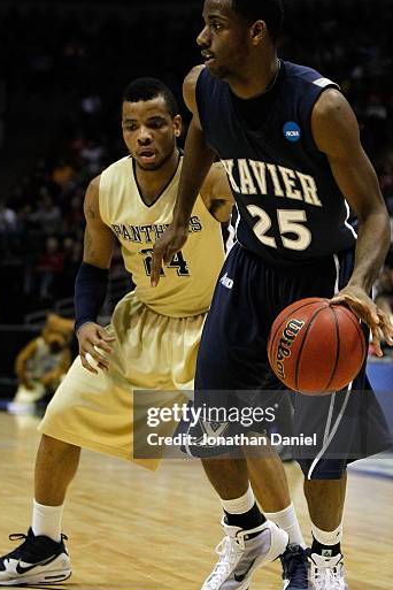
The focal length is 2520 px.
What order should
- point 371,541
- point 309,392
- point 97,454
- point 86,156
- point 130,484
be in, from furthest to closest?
point 86,156 → point 97,454 → point 130,484 → point 371,541 → point 309,392

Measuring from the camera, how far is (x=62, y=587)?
27.4ft

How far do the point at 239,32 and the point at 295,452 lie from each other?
47.1 inches

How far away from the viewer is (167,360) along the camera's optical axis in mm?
8639

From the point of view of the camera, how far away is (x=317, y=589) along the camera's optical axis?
7154 mm

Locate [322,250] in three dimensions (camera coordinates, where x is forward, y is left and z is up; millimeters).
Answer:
(7182, -358, 128)

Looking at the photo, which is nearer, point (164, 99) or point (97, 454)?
point (164, 99)

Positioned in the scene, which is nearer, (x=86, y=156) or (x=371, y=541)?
(x=371, y=541)

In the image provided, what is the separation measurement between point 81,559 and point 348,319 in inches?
128

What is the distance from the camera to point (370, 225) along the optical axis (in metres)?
6.71

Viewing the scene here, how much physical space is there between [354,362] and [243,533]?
1.49 meters

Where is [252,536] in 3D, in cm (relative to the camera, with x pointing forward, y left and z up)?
(784, -17, -75)

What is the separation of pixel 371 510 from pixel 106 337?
5127 mm

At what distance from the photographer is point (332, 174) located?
693cm

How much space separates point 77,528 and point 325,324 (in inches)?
187

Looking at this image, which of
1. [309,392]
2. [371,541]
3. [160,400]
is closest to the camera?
[309,392]

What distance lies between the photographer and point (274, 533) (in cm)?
799

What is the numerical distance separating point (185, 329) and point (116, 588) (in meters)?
1.06

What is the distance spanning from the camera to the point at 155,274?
7820 millimetres

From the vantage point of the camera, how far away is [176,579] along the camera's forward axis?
8612 millimetres

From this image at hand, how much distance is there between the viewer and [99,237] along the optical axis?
8758 mm

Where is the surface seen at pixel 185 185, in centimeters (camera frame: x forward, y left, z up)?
(784, 3, 34)

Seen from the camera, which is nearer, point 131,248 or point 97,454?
point 131,248
